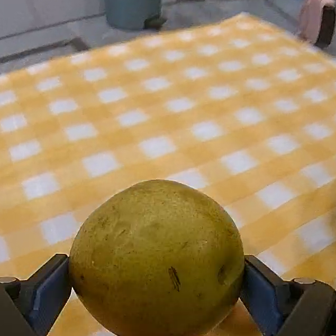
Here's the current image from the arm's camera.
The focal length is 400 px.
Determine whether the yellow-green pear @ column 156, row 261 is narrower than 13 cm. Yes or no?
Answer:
Yes
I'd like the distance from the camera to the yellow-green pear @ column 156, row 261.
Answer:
Close to 0.120 m.
